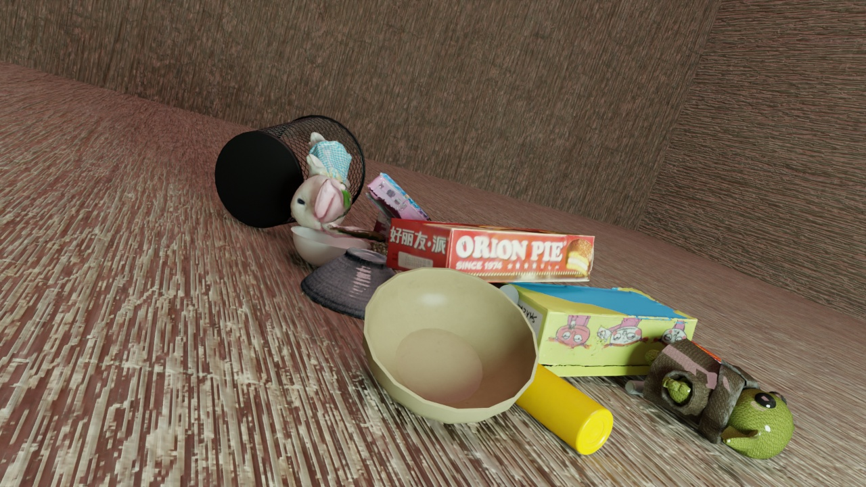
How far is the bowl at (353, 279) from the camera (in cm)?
74.1
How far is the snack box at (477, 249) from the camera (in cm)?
73.6
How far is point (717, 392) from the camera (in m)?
0.612
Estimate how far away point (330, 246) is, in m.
0.821
